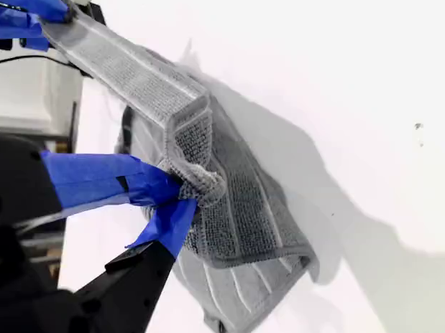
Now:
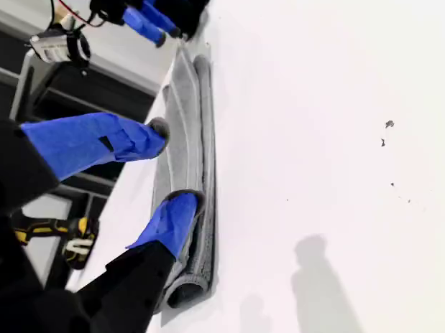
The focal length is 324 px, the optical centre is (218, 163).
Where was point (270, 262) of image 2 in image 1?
[340, 278]
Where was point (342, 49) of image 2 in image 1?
[326, 60]
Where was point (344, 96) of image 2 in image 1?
[352, 105]
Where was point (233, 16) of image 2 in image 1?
[155, 37]
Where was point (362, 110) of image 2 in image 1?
[381, 117]
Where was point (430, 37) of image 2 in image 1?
[428, 40]
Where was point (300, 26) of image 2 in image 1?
[258, 41]
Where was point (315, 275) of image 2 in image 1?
[400, 278]
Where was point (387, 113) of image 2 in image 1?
[412, 115]
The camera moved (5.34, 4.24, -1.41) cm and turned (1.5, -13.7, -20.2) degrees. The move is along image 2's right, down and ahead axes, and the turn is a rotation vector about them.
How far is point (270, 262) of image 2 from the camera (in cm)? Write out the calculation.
Match in image 1: (340, 278)
Lens distortion: small
Corrected for the turn = (340, 278) rotated by (-1.5, 13.7, 20.2) degrees = (381, 355)
Parallax in x = 381 - 270 = 111 px
Pixels from centre = 381 - 218 = 163 px
Depth = (focal length * move right - pixels from centre * move ahead) / parallax = (324 * 5.34 - 163 * (-1.41)) / 111 = (1730.16 - (-229.83)) / 111 = 1959.99 / 111 = 17.7 cm
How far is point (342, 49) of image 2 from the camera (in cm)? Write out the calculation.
Match in image 1: (326, 60)
Lens distortion: small
Corrected for the turn = (326, 60) rotated by (-1.5, 13.7, 20.2) degrees = (452, 120)
Parallax in x = 452 - 342 = 110 px
Pixels from centre = 452 - 218 = 234 px
Depth = (focal length * move right - pixels from centre * move ahead) / parallax = (324 * 5.34 - 234 * (-1.41)) / 110 = (1730.16 - (-329.94)) / 110 = 2060.1 / 110 = 18.7 cm
